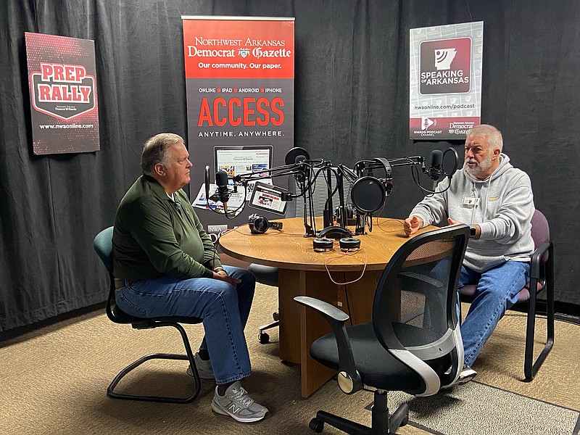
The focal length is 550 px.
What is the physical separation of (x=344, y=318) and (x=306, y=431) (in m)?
0.80

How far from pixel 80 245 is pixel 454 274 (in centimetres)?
271

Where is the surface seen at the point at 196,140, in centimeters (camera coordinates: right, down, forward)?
(-72, -60, 428)

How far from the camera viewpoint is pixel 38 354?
10.4ft

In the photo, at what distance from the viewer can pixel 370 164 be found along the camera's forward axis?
277 cm

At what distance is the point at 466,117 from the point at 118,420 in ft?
9.66

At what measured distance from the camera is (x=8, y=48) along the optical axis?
10.7 ft

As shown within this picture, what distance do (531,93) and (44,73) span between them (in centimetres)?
312

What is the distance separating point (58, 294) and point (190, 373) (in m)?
1.29

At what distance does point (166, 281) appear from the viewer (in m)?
2.45

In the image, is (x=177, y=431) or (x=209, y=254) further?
(x=209, y=254)

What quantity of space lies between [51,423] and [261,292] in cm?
207

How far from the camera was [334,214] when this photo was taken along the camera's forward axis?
312 centimetres

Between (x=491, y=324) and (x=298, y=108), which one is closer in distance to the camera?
(x=491, y=324)

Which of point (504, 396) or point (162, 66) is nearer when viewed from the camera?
point (504, 396)

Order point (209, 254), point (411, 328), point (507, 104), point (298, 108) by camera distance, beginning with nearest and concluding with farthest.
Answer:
point (411, 328)
point (209, 254)
point (507, 104)
point (298, 108)

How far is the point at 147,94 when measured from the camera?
4113 mm

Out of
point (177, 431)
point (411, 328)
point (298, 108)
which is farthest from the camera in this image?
point (298, 108)

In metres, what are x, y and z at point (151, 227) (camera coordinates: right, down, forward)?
(-0.59, 0.04, 2.37)

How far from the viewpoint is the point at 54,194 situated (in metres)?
3.58

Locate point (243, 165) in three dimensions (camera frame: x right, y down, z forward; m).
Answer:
(-0.36, -0.41, 4.34)

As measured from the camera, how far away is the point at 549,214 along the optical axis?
3.70 m

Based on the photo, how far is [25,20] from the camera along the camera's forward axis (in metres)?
3.35
